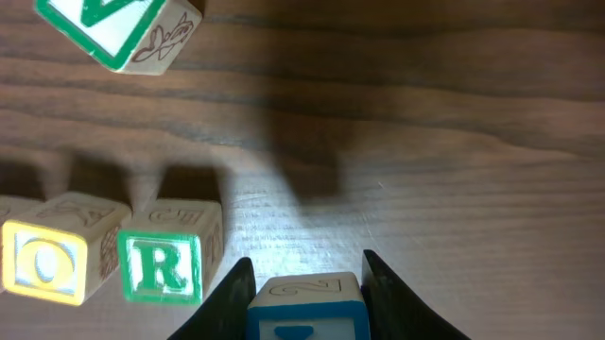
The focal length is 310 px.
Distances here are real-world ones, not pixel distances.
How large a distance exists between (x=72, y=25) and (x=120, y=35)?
0.01 m

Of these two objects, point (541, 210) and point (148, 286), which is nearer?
point (148, 286)

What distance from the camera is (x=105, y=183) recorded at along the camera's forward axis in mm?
134

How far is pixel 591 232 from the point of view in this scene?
0.14m

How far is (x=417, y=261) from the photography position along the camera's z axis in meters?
0.14

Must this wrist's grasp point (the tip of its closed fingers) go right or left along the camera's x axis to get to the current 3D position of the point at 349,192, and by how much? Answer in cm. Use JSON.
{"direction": "right", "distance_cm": 2.2}

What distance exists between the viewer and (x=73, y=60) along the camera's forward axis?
0.12 m

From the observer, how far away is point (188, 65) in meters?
0.12

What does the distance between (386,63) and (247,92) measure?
56mm

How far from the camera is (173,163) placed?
131 millimetres

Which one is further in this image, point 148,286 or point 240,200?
point 240,200

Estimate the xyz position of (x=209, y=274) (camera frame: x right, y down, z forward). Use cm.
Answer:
(-3.5, 4.1, 12.0)

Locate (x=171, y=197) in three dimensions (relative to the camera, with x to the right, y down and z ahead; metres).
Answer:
(-0.056, 0.013, 0.135)

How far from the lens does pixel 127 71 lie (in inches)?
3.76

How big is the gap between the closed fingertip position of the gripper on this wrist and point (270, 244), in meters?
0.05

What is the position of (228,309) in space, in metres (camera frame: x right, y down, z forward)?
(-0.016, 0.032, 0.069)

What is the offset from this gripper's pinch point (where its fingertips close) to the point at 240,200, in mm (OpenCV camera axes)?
(-26, -21, 40)

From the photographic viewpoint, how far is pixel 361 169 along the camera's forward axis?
0.426ft

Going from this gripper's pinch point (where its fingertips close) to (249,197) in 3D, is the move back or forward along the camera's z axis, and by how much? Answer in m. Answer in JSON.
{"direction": "forward", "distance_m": 0.040}

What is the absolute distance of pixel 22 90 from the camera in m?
0.12

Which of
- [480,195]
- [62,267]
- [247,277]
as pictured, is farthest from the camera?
[480,195]

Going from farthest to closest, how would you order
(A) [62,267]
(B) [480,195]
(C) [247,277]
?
(B) [480,195] > (A) [62,267] > (C) [247,277]

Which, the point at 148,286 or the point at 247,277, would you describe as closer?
the point at 247,277

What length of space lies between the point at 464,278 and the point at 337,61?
0.11 m

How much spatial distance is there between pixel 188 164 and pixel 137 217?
0.03 metres

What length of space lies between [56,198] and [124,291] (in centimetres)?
5.2

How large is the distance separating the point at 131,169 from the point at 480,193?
0.15 m
